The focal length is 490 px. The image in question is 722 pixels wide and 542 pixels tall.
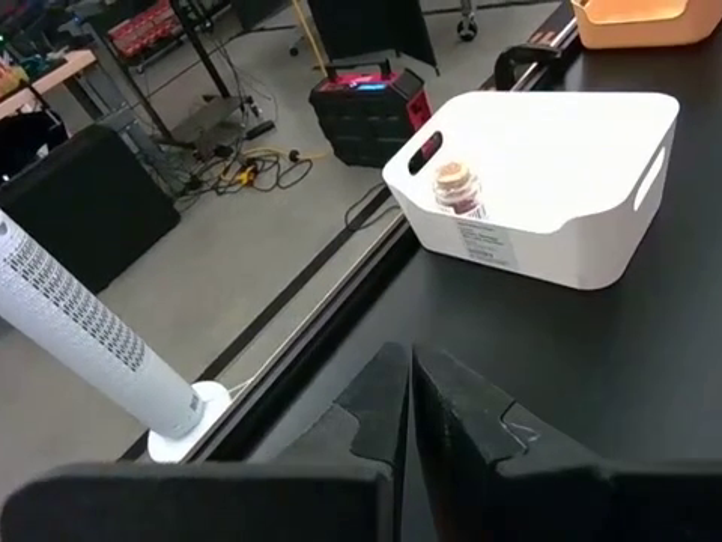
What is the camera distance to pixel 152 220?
2.486 m

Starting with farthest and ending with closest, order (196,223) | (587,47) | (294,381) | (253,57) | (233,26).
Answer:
(233,26) > (253,57) > (196,223) > (587,47) > (294,381)

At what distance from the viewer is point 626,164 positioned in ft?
1.276

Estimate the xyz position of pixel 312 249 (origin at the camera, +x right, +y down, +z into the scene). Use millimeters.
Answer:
(-200, -89, 2003)

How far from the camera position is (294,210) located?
2.264 meters

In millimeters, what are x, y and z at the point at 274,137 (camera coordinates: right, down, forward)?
(-517, -796, 2925)

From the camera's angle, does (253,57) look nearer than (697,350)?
No

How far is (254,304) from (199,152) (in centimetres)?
156.3

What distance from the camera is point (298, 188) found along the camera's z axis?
2.386 metres

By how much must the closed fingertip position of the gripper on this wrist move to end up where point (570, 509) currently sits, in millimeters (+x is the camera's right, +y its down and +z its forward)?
(6, -1, -70)

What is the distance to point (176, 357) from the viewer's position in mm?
1848

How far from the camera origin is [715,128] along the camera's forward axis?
0.422 meters

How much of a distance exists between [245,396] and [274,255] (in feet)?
5.622

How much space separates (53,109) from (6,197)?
2.649 ft

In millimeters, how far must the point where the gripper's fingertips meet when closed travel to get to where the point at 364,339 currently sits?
296

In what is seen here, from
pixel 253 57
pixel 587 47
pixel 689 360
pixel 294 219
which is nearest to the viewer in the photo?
pixel 689 360

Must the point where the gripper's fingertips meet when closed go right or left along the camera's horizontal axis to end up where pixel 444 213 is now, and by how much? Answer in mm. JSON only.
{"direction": "right", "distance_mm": 54}

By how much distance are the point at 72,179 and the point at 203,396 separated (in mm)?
1253

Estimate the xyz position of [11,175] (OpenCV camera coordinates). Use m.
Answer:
(-1.744, -0.476, 2.425)

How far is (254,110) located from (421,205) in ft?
10.138

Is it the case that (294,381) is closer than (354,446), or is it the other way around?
(354,446)

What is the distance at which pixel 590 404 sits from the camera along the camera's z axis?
0.975ft

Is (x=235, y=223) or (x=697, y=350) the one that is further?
(x=235, y=223)

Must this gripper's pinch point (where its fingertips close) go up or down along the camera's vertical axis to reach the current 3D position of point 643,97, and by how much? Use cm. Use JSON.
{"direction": "up", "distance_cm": 14.8}

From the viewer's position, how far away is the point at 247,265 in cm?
209.2

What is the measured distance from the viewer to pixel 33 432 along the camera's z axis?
6.007 feet

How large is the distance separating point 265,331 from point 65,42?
1.970 m
